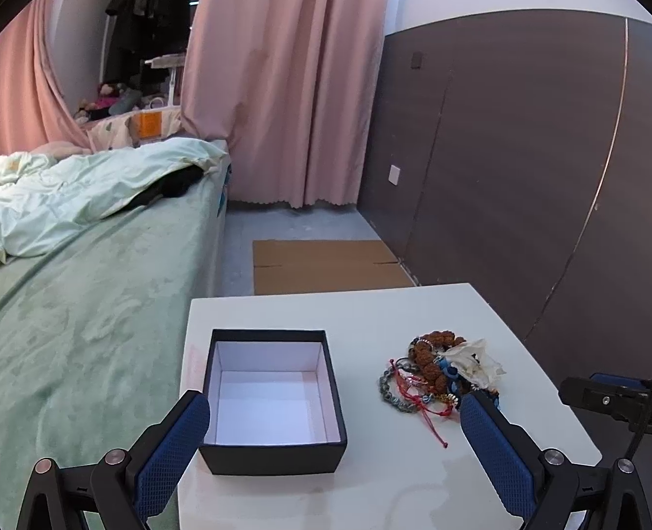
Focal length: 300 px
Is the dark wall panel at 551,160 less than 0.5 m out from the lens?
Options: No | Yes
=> No
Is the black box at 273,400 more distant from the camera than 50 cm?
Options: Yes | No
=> No
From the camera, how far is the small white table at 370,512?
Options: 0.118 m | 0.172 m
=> 0.172 m
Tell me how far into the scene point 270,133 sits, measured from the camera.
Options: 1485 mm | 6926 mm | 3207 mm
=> 1485 mm
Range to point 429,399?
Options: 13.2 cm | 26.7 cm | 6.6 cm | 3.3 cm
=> 26.7 cm
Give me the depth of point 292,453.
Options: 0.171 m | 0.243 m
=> 0.171 m
